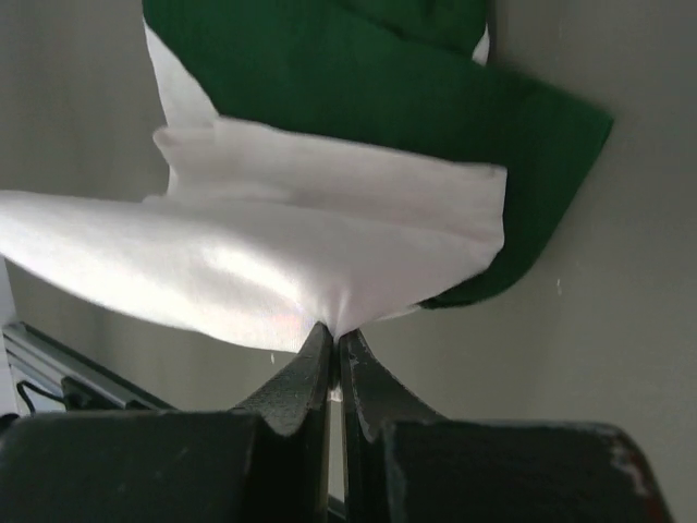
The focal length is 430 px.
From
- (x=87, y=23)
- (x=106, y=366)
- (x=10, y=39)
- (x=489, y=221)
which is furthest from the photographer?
(x=106, y=366)

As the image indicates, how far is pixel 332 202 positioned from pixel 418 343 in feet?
0.381

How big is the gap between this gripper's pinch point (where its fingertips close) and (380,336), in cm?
17.2

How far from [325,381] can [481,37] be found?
213mm

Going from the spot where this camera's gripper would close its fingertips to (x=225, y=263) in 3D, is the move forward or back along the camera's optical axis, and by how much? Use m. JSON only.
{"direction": "forward", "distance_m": 0.024}

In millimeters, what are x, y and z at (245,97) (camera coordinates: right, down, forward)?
(-77, -121, 306)

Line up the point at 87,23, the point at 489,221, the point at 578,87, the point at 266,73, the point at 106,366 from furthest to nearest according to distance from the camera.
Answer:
the point at 106,366 > the point at 87,23 > the point at 266,73 > the point at 489,221 > the point at 578,87

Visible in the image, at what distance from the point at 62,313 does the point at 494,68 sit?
62.5 cm

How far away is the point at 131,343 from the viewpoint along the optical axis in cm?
50.7

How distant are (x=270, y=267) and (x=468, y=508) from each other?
0.460 feet

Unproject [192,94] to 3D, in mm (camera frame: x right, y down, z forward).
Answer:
(-122, -131, 323)

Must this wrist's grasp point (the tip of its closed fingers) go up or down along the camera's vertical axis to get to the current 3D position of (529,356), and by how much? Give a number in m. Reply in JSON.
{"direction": "down", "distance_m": 0.037}

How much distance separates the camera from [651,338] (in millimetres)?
224

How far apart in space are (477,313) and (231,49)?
9.81 inches

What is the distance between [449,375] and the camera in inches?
11.61

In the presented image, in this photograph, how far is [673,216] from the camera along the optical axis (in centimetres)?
20.5

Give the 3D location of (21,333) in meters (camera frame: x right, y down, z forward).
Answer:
(-0.540, 0.114, 0.681)

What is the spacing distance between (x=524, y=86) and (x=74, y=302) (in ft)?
1.926

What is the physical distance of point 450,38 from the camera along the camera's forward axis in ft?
0.758

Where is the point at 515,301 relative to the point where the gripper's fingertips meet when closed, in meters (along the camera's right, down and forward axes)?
(0.103, 0.002, 0.108)

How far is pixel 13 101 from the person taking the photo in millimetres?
503

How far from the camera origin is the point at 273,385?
8.7cm

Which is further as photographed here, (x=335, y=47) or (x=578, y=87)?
(x=335, y=47)

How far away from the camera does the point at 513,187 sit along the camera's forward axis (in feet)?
0.784

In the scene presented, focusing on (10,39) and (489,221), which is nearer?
(489,221)

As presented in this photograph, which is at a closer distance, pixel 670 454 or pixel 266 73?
pixel 670 454

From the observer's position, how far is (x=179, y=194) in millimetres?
350
